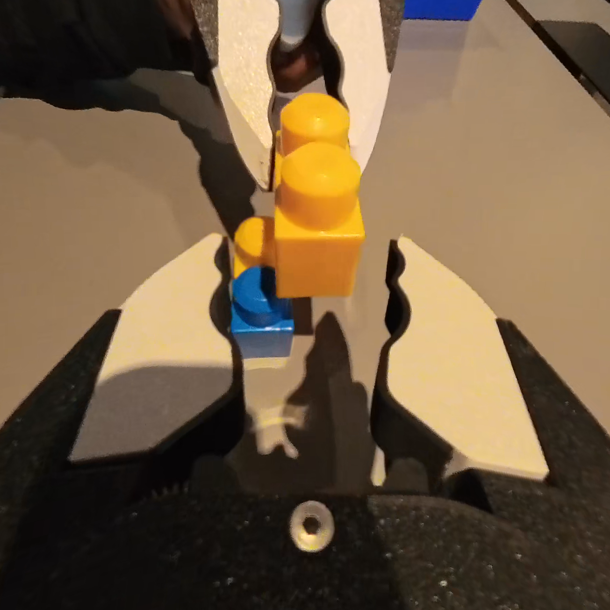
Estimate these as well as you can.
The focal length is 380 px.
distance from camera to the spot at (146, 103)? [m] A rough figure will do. Roughly 0.31 m
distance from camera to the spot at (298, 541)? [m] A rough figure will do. Roughly 0.06 m
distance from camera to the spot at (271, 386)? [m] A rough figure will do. Roughly 0.22 m
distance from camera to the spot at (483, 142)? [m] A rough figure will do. Roughly 0.33 m
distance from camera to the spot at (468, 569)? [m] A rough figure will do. Roughly 0.05 m
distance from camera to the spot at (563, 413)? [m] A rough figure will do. Roughly 0.07 m
